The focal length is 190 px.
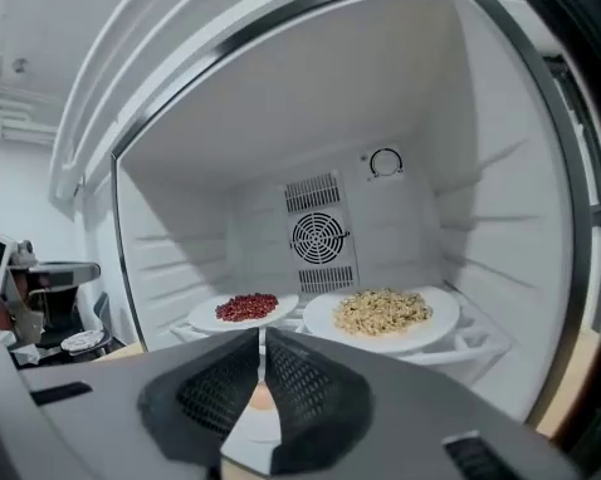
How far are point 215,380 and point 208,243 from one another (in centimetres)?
27.7

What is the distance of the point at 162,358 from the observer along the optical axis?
56 millimetres

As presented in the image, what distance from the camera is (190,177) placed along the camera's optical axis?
0.861ft

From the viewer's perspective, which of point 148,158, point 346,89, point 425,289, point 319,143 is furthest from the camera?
point 319,143

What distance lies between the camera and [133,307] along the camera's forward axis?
6.95 inches

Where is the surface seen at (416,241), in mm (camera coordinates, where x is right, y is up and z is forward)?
(166, -3, 259)

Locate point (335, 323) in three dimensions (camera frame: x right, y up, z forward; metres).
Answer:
(0.036, -0.083, 0.184)

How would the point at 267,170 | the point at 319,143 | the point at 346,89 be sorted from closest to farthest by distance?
the point at 346,89 → the point at 319,143 → the point at 267,170

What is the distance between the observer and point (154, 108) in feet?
0.427

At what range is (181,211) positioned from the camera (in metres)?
0.256

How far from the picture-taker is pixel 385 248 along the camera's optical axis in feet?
0.907

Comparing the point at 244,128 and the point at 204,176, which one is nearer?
the point at 244,128

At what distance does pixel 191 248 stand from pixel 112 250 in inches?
72.25

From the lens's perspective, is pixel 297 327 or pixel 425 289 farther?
pixel 425 289

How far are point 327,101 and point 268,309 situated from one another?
0.812ft

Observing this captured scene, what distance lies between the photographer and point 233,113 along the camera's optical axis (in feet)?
0.514

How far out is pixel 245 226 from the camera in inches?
13.73

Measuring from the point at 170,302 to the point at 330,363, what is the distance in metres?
0.247

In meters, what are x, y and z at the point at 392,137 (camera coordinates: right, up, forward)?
(0.139, 0.147, 0.252)

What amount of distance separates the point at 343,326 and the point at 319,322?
0.026 m

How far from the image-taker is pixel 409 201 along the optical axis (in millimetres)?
258

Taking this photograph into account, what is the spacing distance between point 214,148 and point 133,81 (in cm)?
105.4

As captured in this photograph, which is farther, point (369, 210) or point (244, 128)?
point (369, 210)
